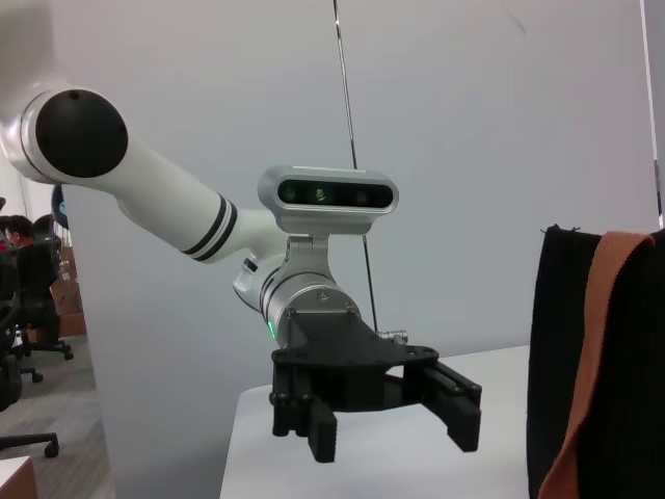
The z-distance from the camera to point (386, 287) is 84.4 centimetres.
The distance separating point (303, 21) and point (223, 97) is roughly 14.0 centimetres.
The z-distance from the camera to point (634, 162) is 84.2 centimetres.
